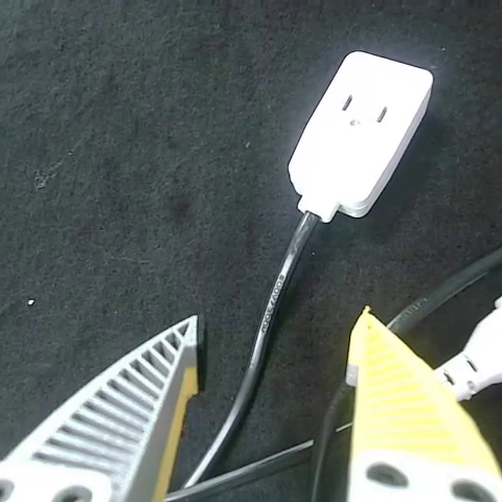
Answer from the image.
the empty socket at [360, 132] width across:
3.1 cm
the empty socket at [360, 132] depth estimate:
15.0 cm
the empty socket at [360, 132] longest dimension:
5.5 cm
